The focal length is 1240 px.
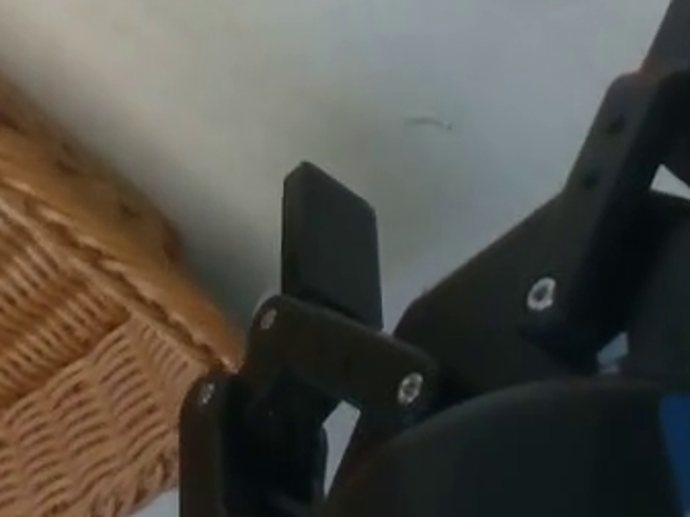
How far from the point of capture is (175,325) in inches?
13.63

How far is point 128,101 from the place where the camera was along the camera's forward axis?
0.377m

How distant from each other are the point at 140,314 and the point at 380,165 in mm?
96

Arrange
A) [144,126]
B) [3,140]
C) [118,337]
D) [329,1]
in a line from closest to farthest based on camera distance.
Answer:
[3,140] < [329,1] < [144,126] < [118,337]

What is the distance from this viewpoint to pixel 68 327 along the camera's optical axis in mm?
415

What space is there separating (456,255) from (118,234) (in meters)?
0.127

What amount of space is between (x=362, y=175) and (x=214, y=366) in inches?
3.30

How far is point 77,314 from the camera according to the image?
1.350 ft

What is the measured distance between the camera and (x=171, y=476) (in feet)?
1.254

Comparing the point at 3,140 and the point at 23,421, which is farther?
the point at 23,421

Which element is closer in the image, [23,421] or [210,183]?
[210,183]

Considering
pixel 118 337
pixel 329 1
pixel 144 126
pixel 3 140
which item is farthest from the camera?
pixel 118 337

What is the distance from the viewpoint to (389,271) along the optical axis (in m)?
0.420

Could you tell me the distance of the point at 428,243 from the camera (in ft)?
1.353

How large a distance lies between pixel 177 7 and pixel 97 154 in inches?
2.29

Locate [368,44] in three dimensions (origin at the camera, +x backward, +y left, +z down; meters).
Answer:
(-0.365, -0.007, -0.063)

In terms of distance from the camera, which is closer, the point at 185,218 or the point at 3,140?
the point at 3,140

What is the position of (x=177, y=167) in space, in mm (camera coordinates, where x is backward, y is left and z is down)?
(-392, 53, -29)

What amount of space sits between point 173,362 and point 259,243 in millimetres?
52

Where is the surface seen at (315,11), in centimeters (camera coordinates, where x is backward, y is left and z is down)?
(-35.9, 0.9, -7.2)

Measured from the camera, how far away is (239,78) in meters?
0.373

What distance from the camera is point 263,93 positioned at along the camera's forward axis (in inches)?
14.79
